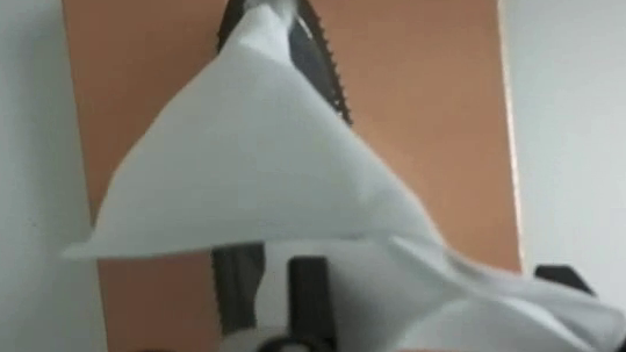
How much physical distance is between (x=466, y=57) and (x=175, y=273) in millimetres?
94

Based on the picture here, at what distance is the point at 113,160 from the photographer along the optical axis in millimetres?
229

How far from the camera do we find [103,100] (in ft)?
0.747

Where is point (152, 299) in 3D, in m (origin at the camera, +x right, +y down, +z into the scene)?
(-0.044, 0.034, 0.229)

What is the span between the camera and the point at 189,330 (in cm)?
22.8

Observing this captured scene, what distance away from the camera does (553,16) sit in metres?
0.318

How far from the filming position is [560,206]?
32.3cm

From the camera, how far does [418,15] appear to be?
0.210 meters

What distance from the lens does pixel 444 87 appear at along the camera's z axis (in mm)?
210

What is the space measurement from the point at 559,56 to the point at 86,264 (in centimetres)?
20.8

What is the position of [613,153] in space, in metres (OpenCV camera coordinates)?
(0.110, -0.008, 0.318)

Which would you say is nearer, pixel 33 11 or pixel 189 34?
pixel 189 34

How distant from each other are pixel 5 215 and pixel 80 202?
0.036m

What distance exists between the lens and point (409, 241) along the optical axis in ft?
0.523

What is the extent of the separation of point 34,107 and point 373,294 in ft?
0.804

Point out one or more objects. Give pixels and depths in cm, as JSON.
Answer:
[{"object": "white tissue", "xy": [245, 158], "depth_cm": 17.6}]

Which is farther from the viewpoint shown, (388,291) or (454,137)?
(454,137)

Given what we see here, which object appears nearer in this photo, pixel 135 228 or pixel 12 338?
pixel 135 228
